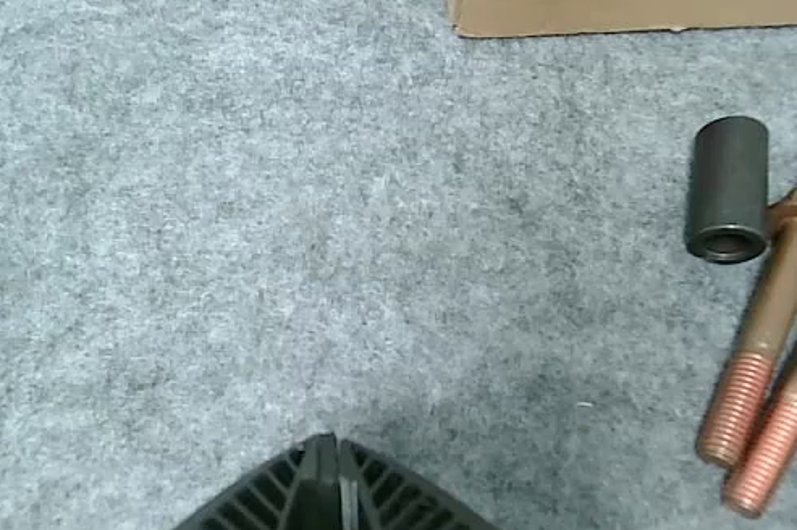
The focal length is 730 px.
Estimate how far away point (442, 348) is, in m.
0.18
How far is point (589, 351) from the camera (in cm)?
18.0
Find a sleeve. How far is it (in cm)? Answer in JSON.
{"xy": [728, 189], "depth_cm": 18.1}
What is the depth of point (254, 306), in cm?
17.9
